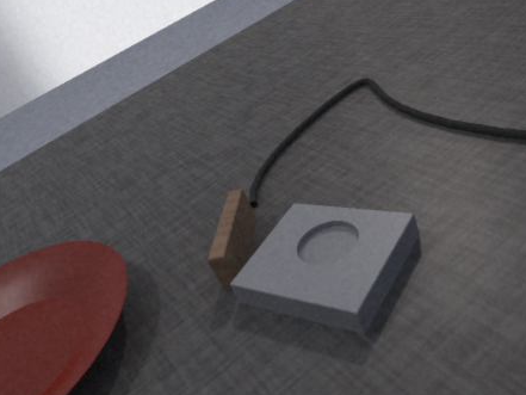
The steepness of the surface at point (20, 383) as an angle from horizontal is 0 deg.
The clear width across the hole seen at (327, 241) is 3.9 cm.
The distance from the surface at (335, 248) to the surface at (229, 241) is 6.9 cm.
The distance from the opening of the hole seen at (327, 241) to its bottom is 0.4 cm.
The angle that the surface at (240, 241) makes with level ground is 90 deg.
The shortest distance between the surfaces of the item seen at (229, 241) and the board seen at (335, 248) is 0.7 cm.
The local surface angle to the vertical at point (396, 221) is 90 deg.
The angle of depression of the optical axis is 31 deg.
